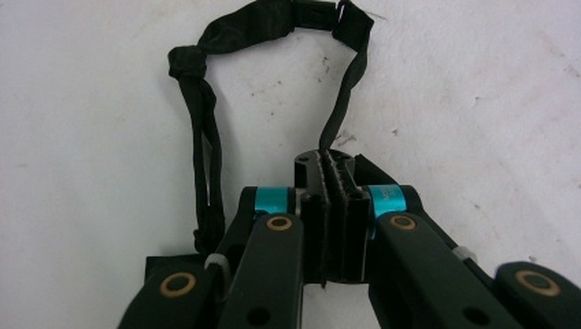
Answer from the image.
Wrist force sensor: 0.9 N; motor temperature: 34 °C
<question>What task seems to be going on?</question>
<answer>The gripper seems to be picking up or moving a black fabric strap.</answer>
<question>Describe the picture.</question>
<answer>A black robot gripper with teal parts has its jaws together at one end of a looped black fabric strap, over a white surface with dark specks and smudges.</answer>
<question>Please identify which of the thin black strap at (206, 158) and pixel (352, 265) is nearest the camera.</question>
<answer>pixel (352, 265)</answer>
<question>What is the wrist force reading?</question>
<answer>0.9 N</answer>
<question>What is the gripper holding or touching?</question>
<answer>It appears to be gripping one end of a black fabric strap.</answer>
